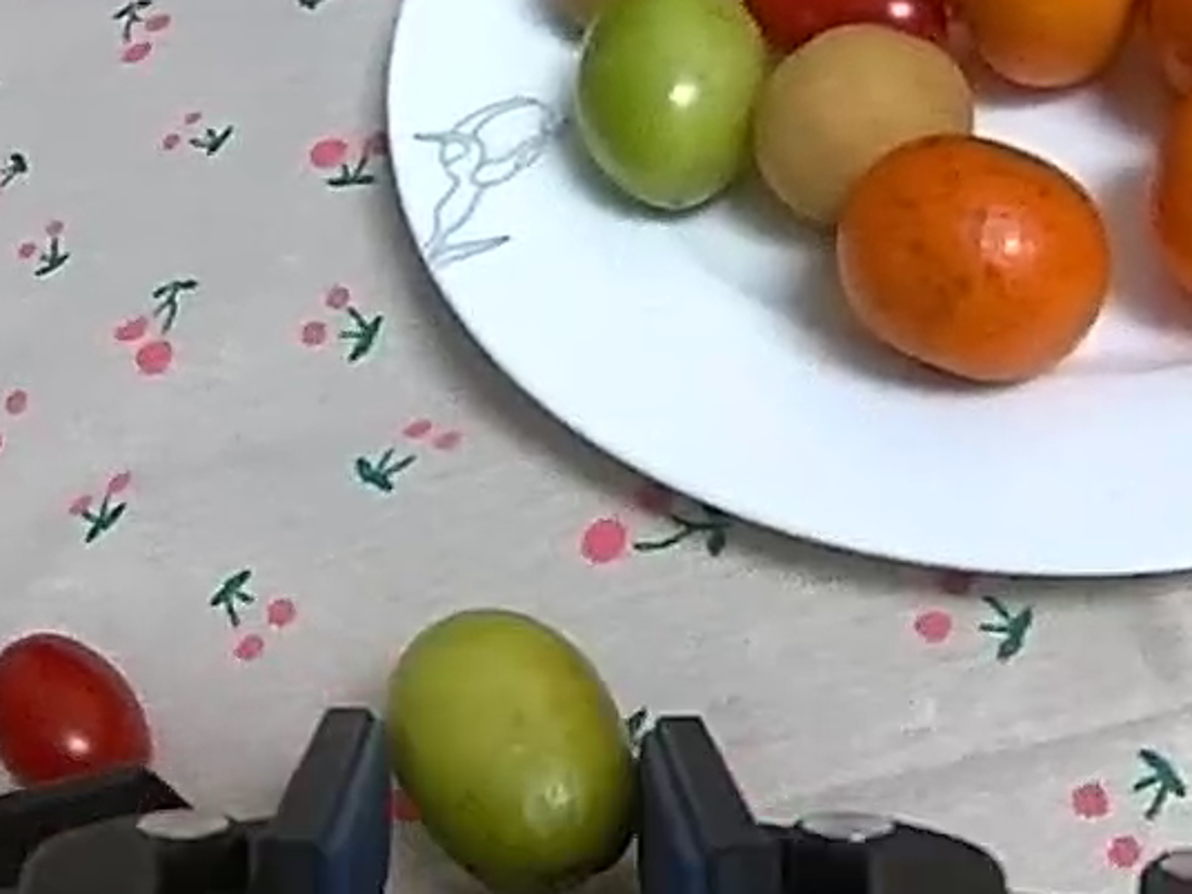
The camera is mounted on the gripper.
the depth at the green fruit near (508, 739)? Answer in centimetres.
14.1
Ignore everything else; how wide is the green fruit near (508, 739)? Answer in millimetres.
20
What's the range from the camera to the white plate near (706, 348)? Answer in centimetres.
20.8
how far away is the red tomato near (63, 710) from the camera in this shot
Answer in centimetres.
20.0
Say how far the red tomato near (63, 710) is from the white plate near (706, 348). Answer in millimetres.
93
